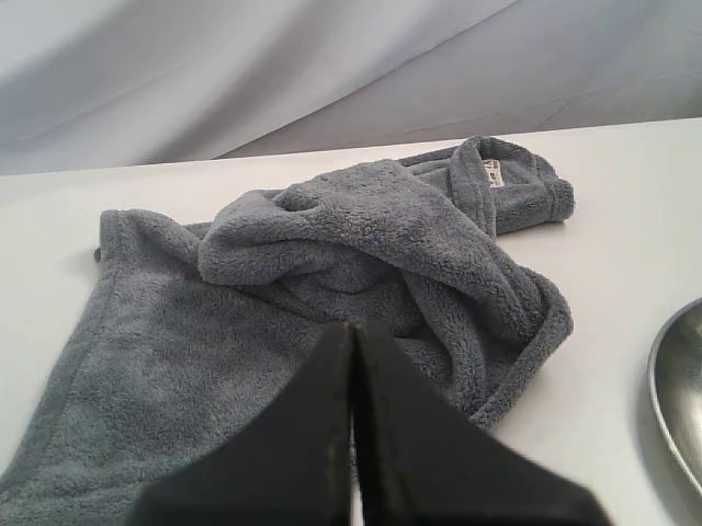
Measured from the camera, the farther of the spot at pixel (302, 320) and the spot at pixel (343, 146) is the spot at pixel (343, 146).
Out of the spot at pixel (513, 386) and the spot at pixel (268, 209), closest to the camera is the spot at pixel (513, 386).
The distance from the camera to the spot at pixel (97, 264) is 19.7 inches.
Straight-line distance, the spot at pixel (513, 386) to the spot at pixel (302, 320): 5.9 inches.
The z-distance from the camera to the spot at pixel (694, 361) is 13.1 inches.
